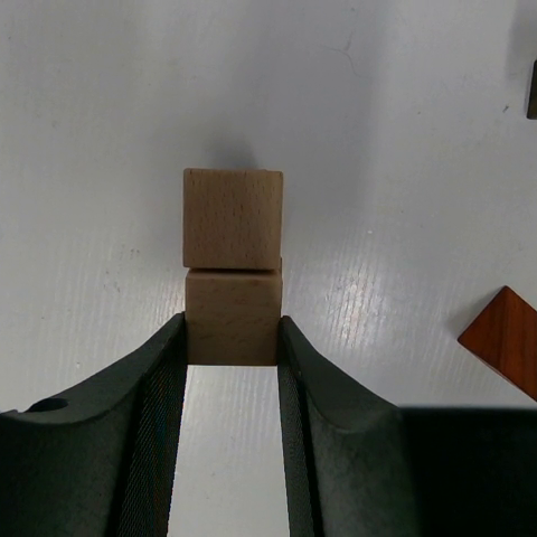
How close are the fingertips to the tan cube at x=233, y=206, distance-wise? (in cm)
4.0 centimetres.

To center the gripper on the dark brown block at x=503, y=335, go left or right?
Right.

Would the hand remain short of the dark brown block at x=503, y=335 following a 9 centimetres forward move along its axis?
No.

